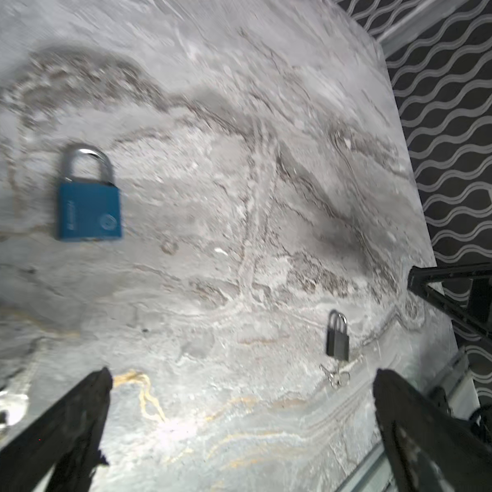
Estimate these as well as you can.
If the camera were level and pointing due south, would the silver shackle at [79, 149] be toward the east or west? East.
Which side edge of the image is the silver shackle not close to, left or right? Right.
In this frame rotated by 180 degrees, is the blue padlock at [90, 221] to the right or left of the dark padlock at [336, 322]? Right.
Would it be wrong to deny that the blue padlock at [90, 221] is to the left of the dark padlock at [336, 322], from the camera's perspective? Yes.
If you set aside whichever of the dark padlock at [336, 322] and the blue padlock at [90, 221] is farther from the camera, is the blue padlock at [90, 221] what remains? Yes.
